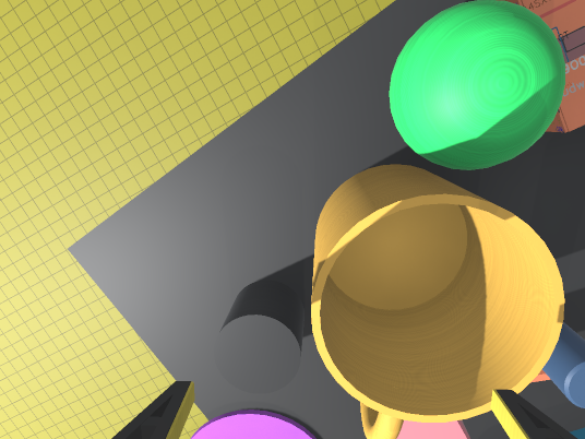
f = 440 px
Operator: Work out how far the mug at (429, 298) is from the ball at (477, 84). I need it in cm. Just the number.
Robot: 12.3
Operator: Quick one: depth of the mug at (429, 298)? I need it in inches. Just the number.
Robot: 9.3
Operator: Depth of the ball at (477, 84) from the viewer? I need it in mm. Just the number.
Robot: 152
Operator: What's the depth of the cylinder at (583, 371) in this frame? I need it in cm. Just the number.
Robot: 18.3
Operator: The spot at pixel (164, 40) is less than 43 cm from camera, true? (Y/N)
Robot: Y
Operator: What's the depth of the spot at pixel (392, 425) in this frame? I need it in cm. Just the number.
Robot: 16.8
